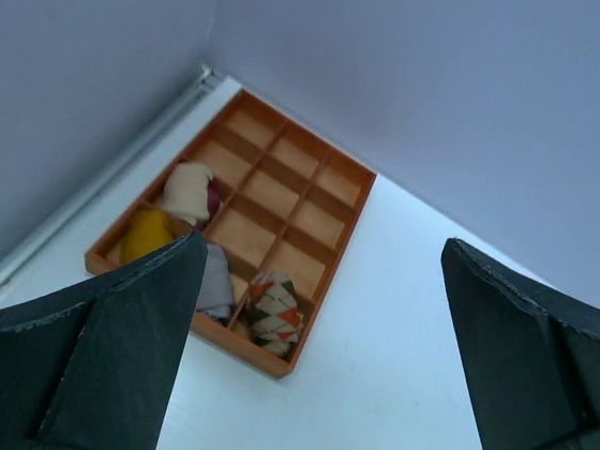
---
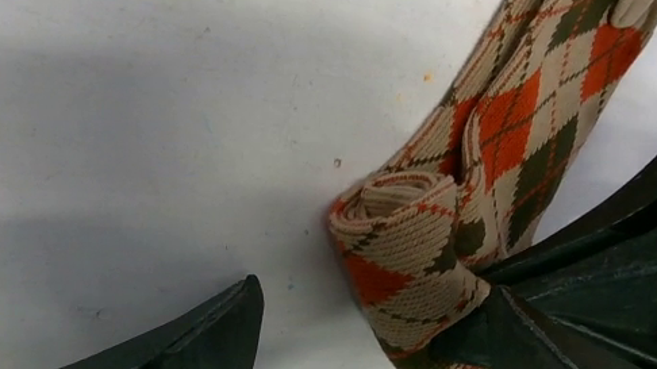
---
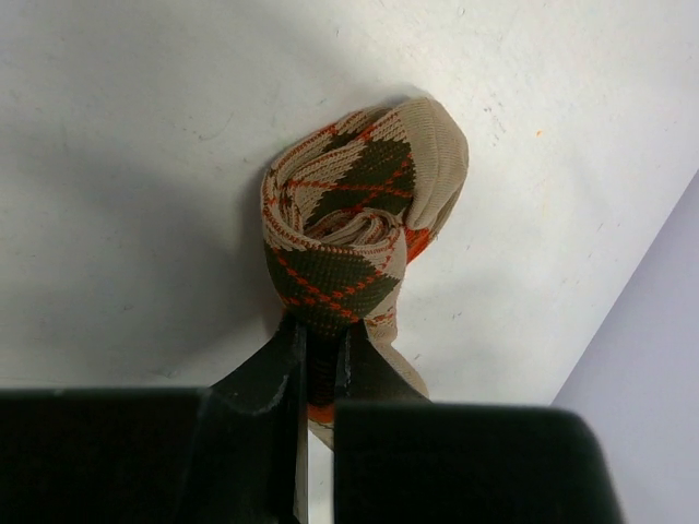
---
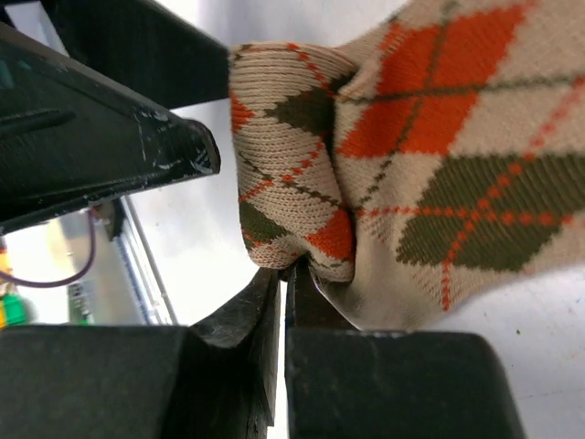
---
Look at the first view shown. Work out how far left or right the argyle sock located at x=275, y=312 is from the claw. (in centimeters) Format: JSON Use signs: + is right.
{"right_cm": -6.9}
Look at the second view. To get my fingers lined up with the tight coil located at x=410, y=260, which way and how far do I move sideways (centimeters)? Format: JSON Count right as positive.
{"right_cm": 1.0}
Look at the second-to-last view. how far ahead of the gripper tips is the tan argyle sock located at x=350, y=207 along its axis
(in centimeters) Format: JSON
{"answer_cm": 2.5}
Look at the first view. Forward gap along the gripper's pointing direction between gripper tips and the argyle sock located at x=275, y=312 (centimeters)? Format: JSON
{"answer_cm": 12.0}
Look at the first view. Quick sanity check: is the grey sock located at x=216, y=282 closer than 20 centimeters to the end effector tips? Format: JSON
{"answer": false}
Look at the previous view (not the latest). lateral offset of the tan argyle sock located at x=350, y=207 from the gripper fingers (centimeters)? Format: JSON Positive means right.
{"right_cm": 0.6}
